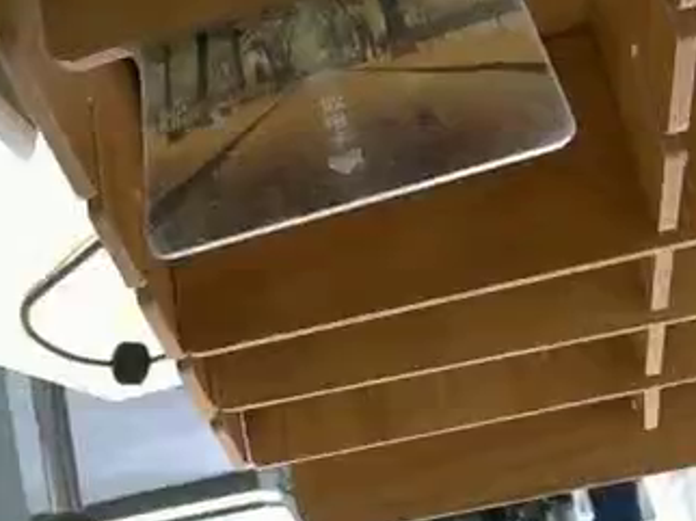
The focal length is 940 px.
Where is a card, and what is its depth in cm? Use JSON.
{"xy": [340, 91], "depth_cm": 13.0}
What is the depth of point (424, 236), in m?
0.202
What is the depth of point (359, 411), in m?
0.246
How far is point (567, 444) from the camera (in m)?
0.257
